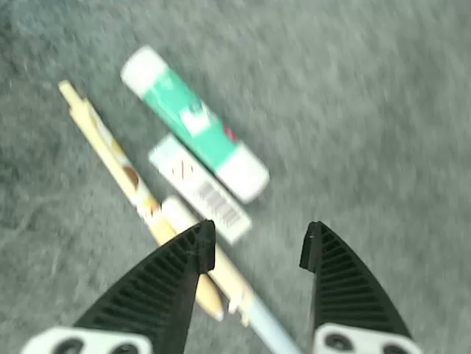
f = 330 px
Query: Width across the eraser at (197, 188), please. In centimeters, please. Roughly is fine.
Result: Around 2 cm, I'd say.
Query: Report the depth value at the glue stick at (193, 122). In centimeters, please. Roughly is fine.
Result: It's about 16 cm away.
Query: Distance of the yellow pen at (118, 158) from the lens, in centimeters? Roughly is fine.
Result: 17 cm or so.
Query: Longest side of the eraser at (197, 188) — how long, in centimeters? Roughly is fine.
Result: That's around 7 cm.
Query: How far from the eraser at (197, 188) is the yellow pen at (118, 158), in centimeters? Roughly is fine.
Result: Best guess: 4 cm.
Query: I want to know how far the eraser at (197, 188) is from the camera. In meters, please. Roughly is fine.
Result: Close to 0.17 m.
